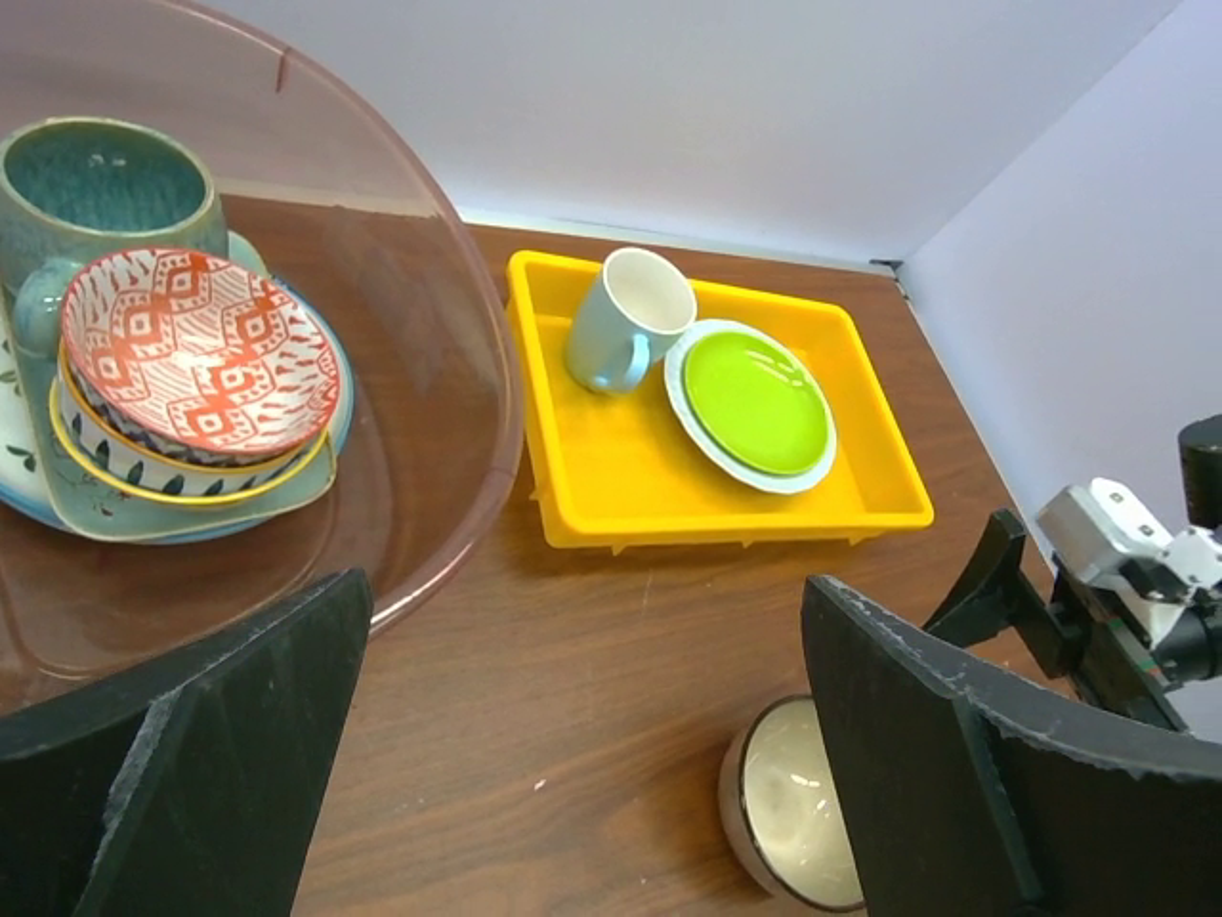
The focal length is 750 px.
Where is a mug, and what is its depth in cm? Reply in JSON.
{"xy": [638, 306], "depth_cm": 58.3}
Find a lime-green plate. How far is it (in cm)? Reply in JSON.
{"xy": [753, 396], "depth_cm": 67.9}
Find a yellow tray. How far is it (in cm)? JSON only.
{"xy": [621, 476], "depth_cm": 60.6}
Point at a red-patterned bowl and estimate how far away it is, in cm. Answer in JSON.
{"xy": [193, 344], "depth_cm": 38.0}
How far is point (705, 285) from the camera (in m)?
0.682
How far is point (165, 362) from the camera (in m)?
0.369
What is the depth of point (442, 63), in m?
0.573
